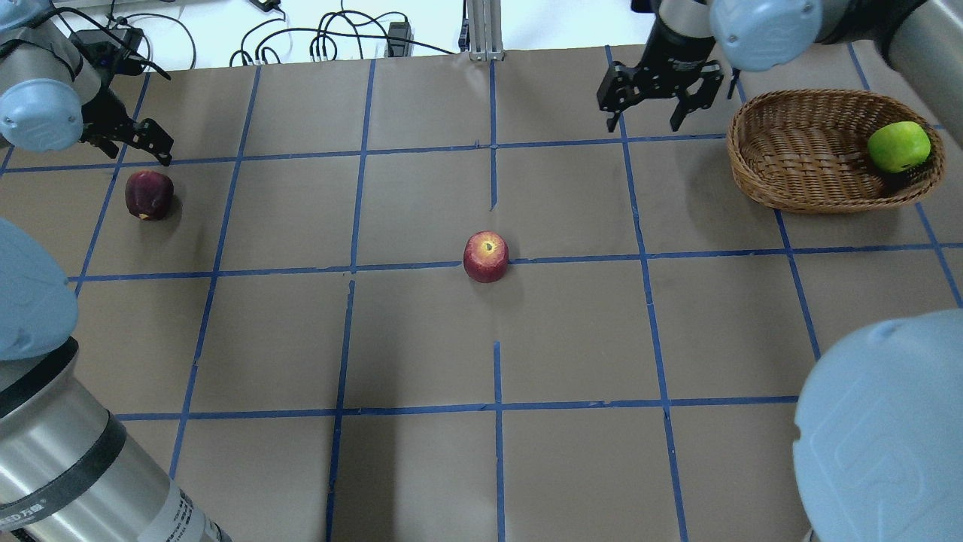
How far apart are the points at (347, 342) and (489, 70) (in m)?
0.602
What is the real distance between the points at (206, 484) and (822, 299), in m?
0.977
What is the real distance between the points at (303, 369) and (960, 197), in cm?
112.4
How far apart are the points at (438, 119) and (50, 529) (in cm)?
82.9
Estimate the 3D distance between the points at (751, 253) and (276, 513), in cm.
83.1
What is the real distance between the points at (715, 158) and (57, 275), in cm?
94.2
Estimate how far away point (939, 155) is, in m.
0.841
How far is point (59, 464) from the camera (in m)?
0.358
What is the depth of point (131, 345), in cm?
86.0
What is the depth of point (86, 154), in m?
1.035
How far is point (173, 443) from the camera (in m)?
0.792
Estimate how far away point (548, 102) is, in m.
1.023
